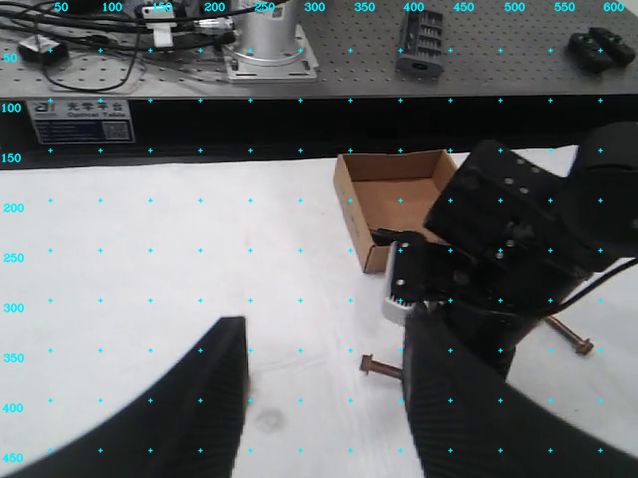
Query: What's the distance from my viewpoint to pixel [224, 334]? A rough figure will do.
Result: 0.10 metres
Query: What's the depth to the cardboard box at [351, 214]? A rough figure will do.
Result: 0.58 metres
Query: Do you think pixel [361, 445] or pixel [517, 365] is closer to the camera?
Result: pixel [361, 445]
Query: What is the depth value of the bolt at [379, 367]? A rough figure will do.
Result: 0.47 metres
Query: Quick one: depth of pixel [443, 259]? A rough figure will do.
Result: 0.37 metres
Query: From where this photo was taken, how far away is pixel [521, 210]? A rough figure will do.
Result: 0.32 metres
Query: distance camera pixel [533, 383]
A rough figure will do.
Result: 0.49 metres
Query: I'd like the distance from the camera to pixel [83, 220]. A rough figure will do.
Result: 0.56 metres
